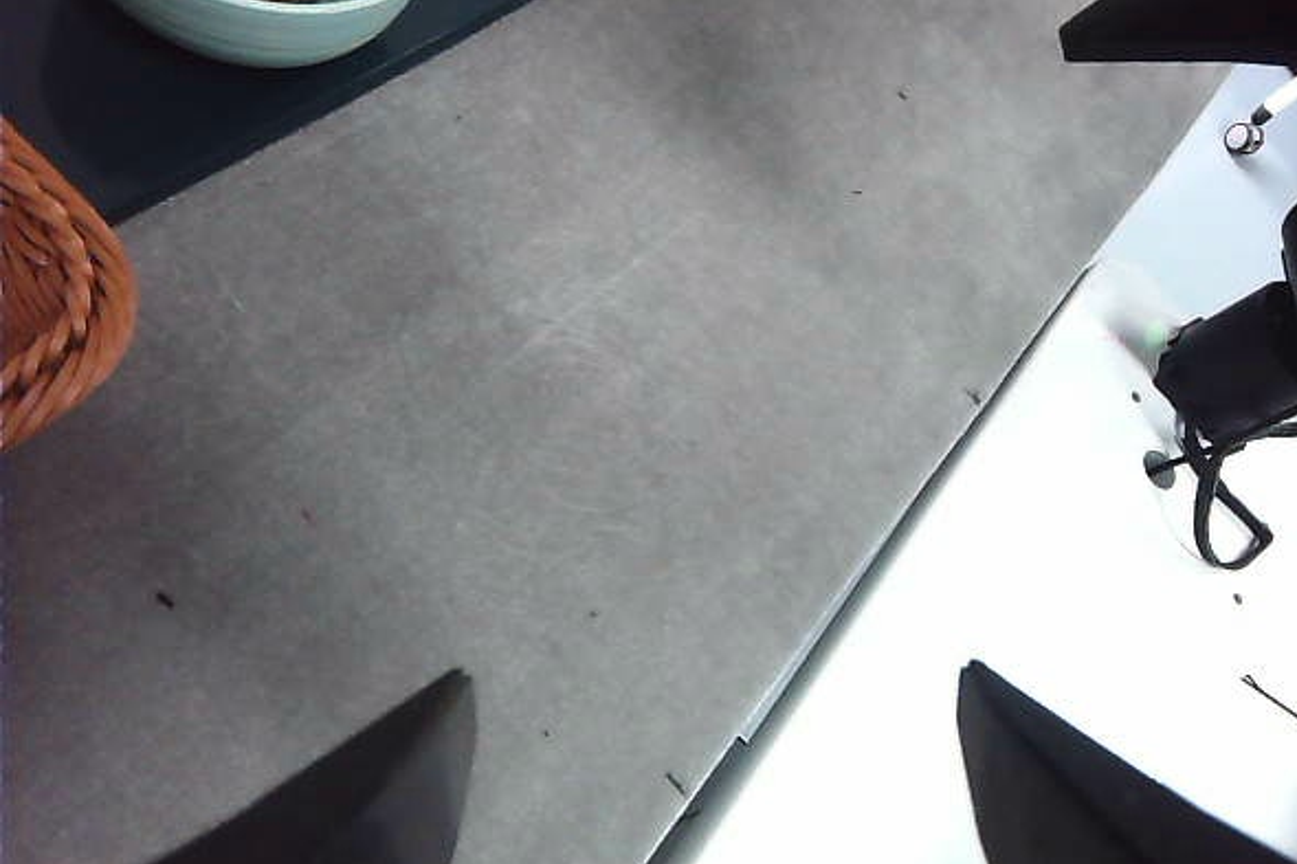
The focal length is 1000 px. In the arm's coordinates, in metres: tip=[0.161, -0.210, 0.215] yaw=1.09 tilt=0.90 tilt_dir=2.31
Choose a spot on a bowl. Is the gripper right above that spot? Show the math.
Bowl: pixel (236, 29)
Going straight down, the gripper lands at: (451, 848)
Error right in the image ≈ -0.096 m
Error up in the image ≈ 0.210 m
Image right, in the arm's axes = (cos(yaw), sin(yaw)) = (cos(1.09), sin(1.09)) = (0.462, 0.887)
Image up, in the arm's axes = (-sin(yaw), cos(yaw)) = (-0.887, 0.462)
Move = error right × image right + error up × image up = -0.096 × (0.462, 0.887) + 0.210 × (-0.887, 0.462) = (-0.231, 0.012) m
Target = tip + move = (0.161, -0.210) + (-0.231, 0.012) = (-0.070, -0.198) m
Length of the move = √((-0.231)² + 0.012²) = 0.231 m
Lined up (within 0.02 m)? 0.231 ≥ 0.02, so no
